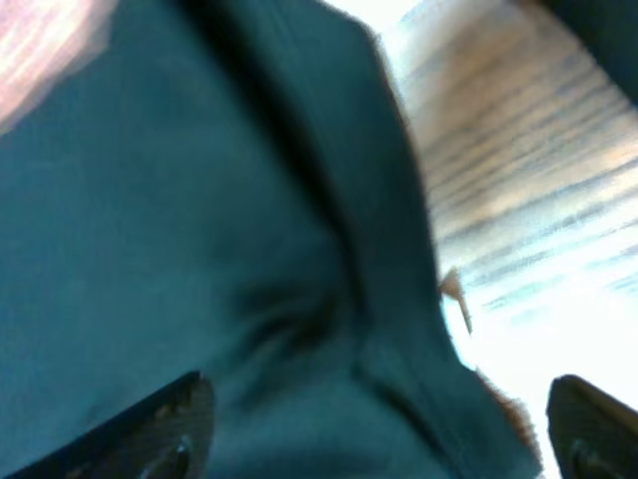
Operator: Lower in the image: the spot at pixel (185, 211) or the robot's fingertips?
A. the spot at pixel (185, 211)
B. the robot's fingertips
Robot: B. the robot's fingertips
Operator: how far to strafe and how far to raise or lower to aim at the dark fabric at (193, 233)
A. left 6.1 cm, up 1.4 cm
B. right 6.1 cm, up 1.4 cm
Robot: A. left 6.1 cm, up 1.4 cm
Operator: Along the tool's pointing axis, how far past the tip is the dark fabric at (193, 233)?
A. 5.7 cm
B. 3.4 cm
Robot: A. 5.7 cm
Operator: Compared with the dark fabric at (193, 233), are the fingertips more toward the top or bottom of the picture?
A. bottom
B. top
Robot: A. bottom
